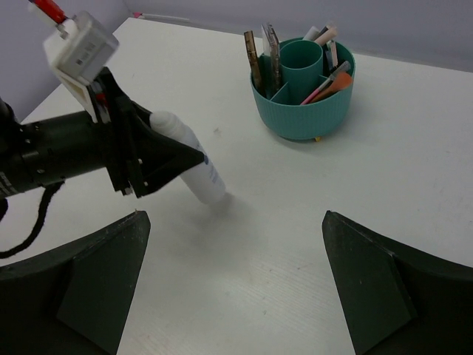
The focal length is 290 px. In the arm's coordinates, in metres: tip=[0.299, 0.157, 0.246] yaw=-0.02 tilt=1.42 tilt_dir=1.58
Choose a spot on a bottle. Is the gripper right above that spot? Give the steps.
Bottle: pixel (195, 165)
Where the gripper would land: (281, 300)
Offset right in the picture ≈ -0.072 m
Offset up in the picture ≈ 0.122 m
Picture right, in the arm's axes = (cos(yaw), sin(yaw)) = (cos(-0.02), sin(-0.02)) = (1.000, -0.020)
Picture up, in the arm's axes = (-sin(yaw), cos(yaw)) = (0.020, 1.000)
Move = offset right · picture right + offset up · picture up = -0.072 · (1.000, -0.020) + 0.122 · (0.020, 1.000) = (-0.070, 0.123) m
Goal = tip + move = (0.299, 0.157) + (-0.070, 0.123) = (0.229, 0.280) m
Distance to move = √((-0.070)² + 0.123²) = 0.142 m
Lined up (within 0.02 m)? 0.142 ≥ 0.02, so no
